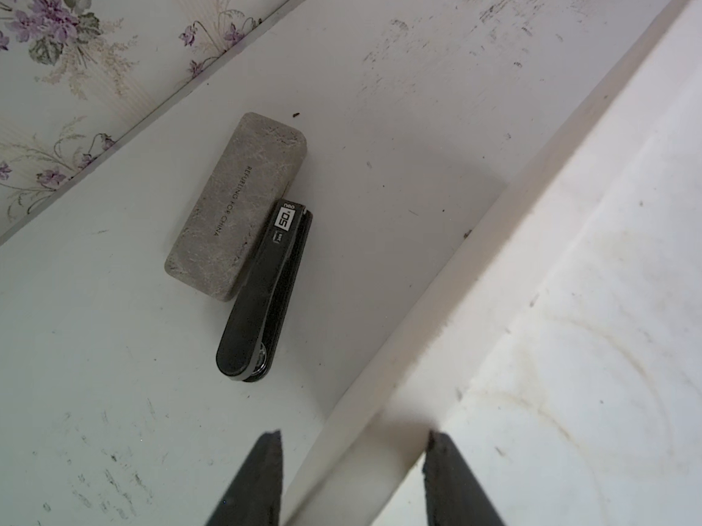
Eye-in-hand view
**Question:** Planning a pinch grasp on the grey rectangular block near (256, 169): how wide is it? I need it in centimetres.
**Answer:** 6.5 cm

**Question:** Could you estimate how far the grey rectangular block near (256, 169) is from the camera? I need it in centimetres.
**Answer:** 37.7 cm

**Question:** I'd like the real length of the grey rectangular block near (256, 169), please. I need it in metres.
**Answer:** 0.158 m

